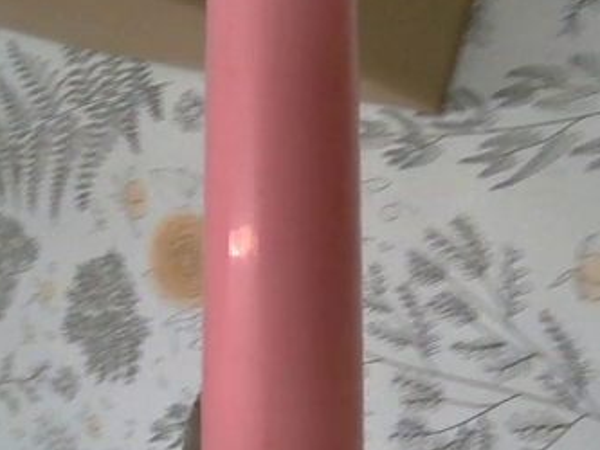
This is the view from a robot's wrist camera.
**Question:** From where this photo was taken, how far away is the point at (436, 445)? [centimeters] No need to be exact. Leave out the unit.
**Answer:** 24

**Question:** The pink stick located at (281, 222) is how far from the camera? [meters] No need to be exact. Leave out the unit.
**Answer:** 0.05

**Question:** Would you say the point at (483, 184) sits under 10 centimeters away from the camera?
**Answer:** nope

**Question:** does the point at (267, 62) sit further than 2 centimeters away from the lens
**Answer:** yep

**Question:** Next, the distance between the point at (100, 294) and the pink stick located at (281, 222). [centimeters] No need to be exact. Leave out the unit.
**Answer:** 29

